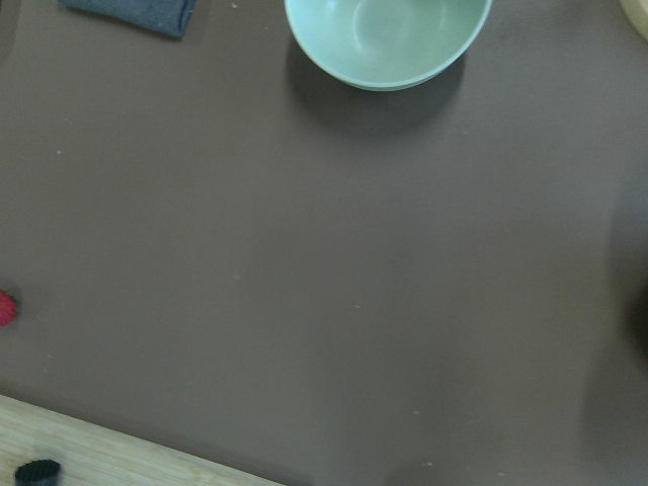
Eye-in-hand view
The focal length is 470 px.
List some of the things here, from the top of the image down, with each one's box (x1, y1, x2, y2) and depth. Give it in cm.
1. mint green bowl: [285, 0, 492, 91]; 35.4 cm
2. red raspberry: [0, 290, 17, 327]; 39.4 cm
3. light wooden board: [0, 396, 278, 486]; 39.3 cm

